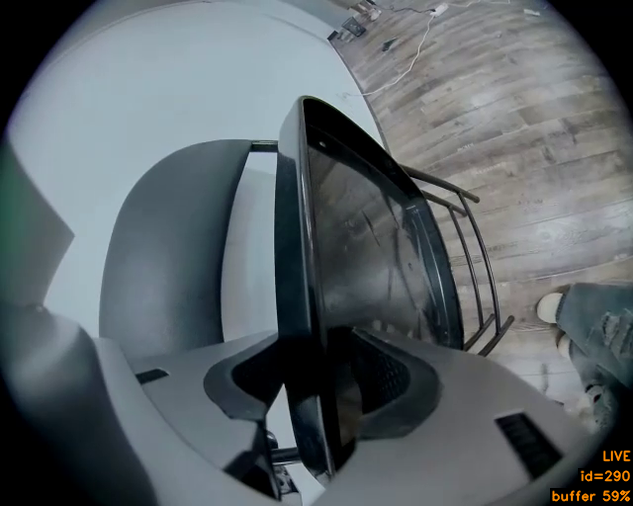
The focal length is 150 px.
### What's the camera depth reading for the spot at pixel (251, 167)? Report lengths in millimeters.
266 mm

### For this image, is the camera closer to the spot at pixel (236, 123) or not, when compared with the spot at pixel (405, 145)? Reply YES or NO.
YES

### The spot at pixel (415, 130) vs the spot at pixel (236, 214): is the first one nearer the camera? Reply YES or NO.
NO

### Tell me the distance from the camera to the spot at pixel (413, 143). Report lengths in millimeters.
628 mm

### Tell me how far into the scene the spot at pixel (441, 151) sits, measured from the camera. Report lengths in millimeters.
515 mm

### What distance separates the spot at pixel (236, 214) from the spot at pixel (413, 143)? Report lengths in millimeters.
937 mm

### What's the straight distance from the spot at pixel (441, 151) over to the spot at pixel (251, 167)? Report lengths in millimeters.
834 mm

